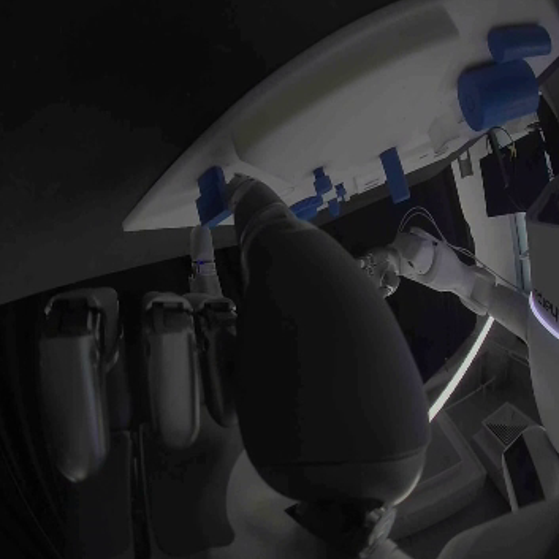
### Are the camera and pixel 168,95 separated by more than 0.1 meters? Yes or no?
No

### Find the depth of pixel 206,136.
That's 0.088 meters.

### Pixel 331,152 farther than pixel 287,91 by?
My estimate is 0.052 meters.

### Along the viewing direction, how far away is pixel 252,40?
It's about 0.054 meters away.

